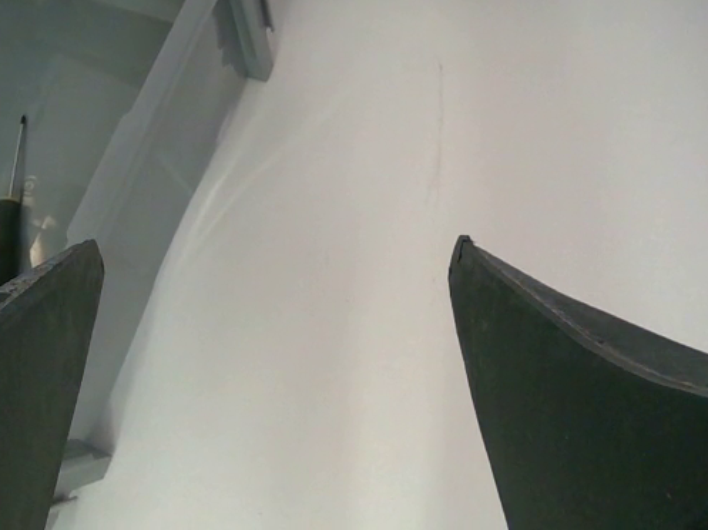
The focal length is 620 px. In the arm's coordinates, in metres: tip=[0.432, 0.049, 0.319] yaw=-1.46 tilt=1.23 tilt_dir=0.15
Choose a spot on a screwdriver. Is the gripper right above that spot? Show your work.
Screwdriver: at (0, 258)
Where the gripper would land: (319, 355)
Offset right in the picture ~ -0.235 m
Offset up in the picture ~ 0.068 m
Picture right, in the arm's axes = (cos(yaw), sin(yaw)) = (cos(-1.46), sin(-1.46)) = (0.111, -0.994)
Picture up, in the arm's axes = (-sin(yaw), cos(yaw)) = (0.994, 0.111)
Move = offset right * picture right + offset up * picture up = -0.235 * (0.111, -0.994) + 0.068 * (0.994, 0.111) = (0.042, 0.241) m
Goal = tip + move = (0.432, 0.049) + (0.042, 0.241) = (0.474, 0.290) m
Distance to move = sqrt(0.042**2 + 0.241**2) = 0.245 m
Lined up (within 0.02 m)? 0.245 >= 0.02, so no
